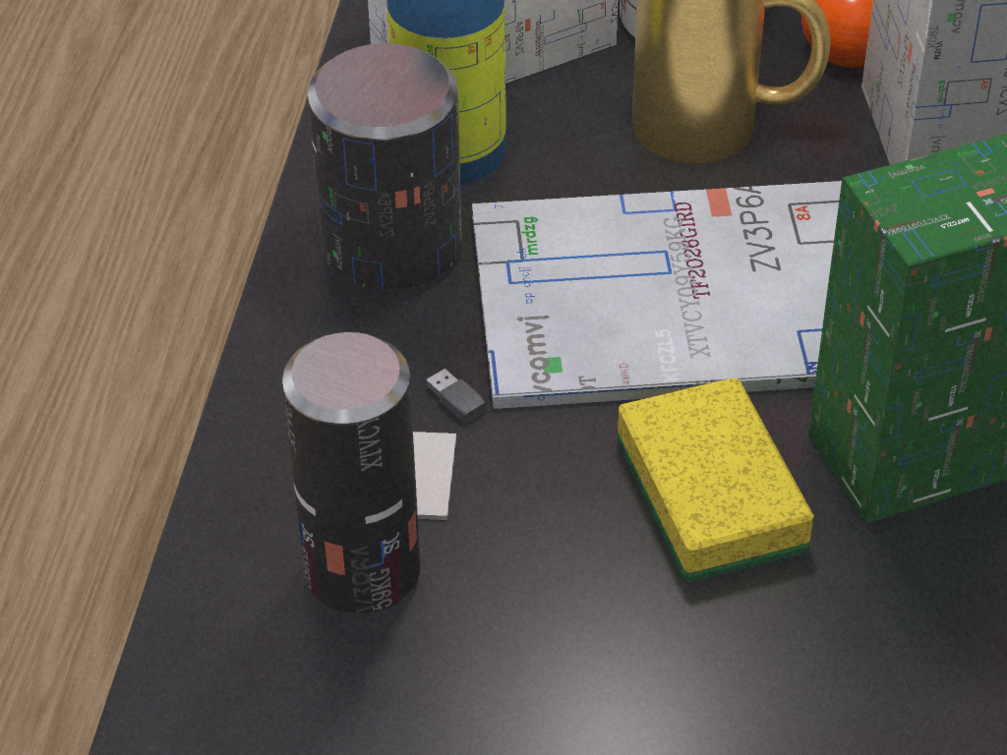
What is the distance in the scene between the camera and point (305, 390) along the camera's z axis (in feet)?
3.011

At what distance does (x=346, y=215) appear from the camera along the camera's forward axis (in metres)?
1.117

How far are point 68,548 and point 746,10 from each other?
107.8 centimetres

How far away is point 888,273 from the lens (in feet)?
3.094

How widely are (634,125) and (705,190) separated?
6.9cm

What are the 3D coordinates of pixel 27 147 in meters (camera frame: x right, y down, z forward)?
(-0.520, -0.251, 2.430)

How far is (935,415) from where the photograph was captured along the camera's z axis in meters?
1.001

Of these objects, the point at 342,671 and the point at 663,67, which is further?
the point at 663,67

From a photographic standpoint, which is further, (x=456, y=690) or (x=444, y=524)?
(x=444, y=524)

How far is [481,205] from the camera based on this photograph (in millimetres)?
1186

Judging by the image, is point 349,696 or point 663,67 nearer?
point 349,696

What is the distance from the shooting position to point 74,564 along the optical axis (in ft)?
6.626

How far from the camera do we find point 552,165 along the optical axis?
1.222m

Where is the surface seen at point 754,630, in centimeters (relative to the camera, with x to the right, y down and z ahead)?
(11.3, 11.3, 99.7)

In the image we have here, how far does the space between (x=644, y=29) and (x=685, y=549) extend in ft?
1.041

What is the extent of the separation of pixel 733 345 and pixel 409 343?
16.3cm

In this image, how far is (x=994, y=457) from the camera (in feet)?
3.416

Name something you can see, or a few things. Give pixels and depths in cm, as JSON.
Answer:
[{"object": "USB stick", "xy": [456, 396], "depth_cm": 108.9}, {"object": "can", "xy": [386, 166], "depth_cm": 108.7}]
